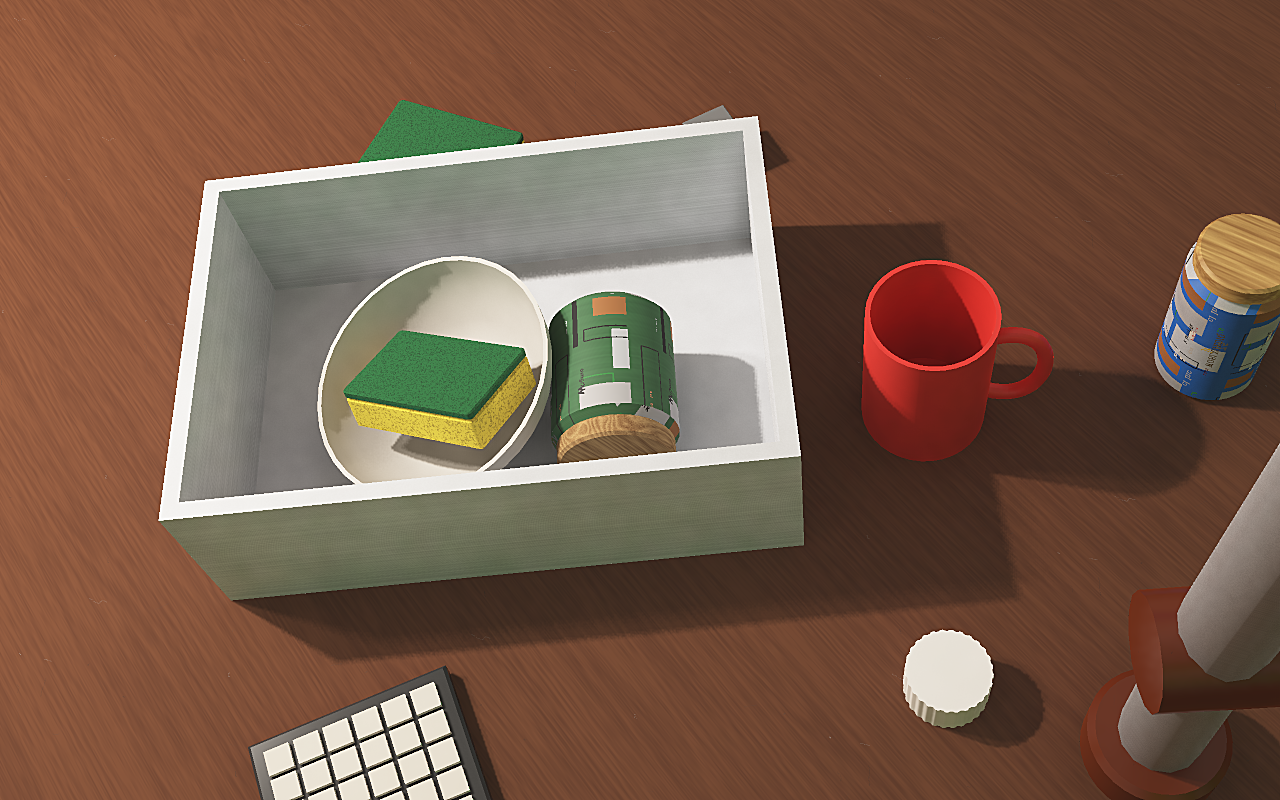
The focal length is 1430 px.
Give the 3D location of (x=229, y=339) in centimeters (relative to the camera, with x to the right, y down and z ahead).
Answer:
(-27.7, -4.1, 96.4)

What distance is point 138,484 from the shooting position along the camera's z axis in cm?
100.2

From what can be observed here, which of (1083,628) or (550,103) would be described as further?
(550,103)

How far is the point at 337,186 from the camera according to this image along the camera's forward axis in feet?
3.202

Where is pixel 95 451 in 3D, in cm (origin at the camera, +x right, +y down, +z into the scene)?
(-38.9, 3.7, 102.1)

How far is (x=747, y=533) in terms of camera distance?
0.902 m

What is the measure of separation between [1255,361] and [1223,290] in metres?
0.085

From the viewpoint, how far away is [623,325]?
0.923m

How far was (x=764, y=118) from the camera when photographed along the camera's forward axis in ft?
3.642

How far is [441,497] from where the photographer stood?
0.839 m

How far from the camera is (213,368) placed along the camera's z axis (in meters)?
0.929

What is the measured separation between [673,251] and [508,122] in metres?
0.192

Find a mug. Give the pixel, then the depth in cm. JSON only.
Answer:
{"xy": [936, 334], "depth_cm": 95.1}

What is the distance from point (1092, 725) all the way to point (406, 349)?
0.494 metres

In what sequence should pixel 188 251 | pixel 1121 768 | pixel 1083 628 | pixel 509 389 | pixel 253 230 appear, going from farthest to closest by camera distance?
pixel 188 251 → pixel 253 230 → pixel 509 389 → pixel 1083 628 → pixel 1121 768

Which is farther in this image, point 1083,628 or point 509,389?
point 509,389

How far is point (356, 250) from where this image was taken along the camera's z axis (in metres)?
1.037

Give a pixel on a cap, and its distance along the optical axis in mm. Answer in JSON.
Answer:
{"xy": [947, 678], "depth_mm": 836}

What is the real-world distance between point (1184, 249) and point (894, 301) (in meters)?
0.243
